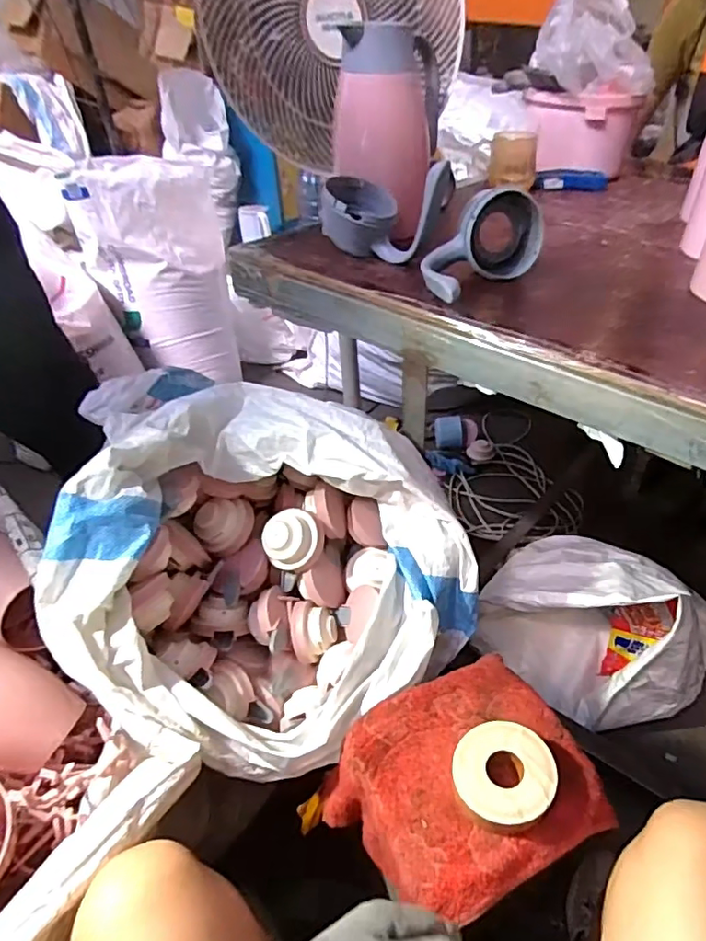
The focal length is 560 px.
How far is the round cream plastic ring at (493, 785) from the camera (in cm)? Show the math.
Edge pixels: (505, 721), (505, 830)
True span ~ 10.9 cm
Apparent span = 830 - 721 = 109 px
Distance = focal length * true span / apparent span = 560 * 10.9 / 109 = 56.0 cm
